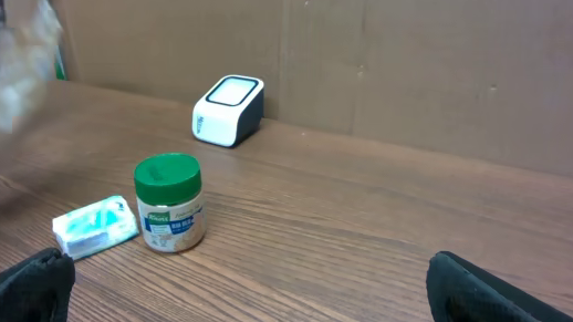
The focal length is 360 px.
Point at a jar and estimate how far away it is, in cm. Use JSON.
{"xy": [167, 173], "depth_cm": 35.5}
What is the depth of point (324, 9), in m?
0.60
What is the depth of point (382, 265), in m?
0.35
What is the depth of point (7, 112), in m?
0.36
